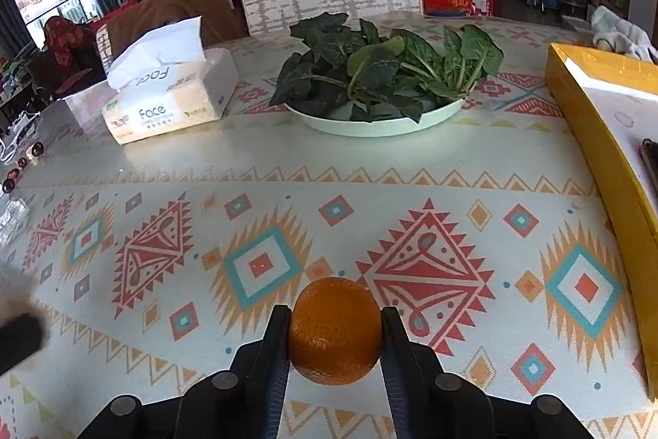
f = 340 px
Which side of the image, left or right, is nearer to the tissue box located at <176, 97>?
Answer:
Left.
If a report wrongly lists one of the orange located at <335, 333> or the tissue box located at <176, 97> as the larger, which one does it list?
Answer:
The orange.
